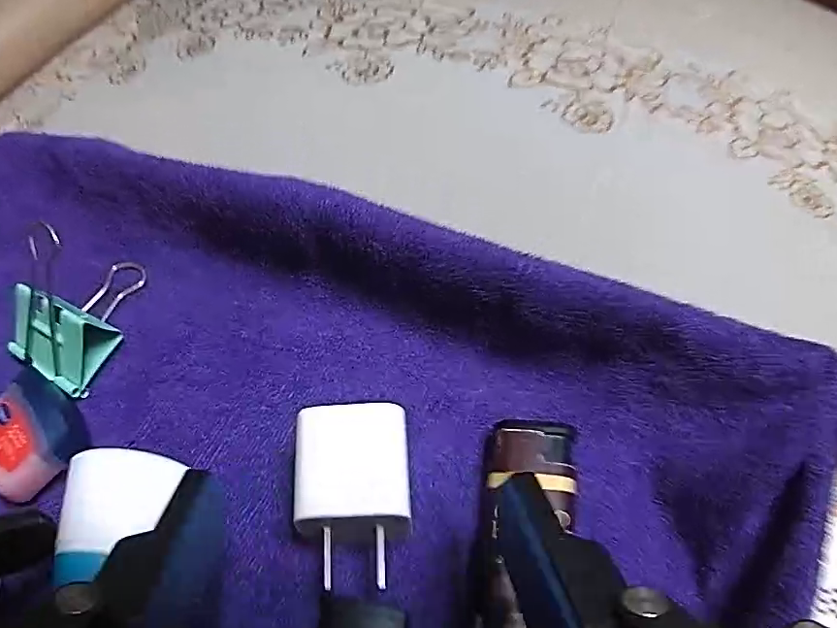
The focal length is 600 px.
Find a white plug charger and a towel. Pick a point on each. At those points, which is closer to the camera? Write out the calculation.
White plug charger: at (350, 451), depth ≈ 13.6 cm
Towel: at (286, 294), depth ≈ 19.5 cm
Compare the depths: 13.6 < 19.5
Answer: white plug charger
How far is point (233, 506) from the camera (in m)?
0.16
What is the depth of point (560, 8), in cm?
113.7
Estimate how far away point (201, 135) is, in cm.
26.6
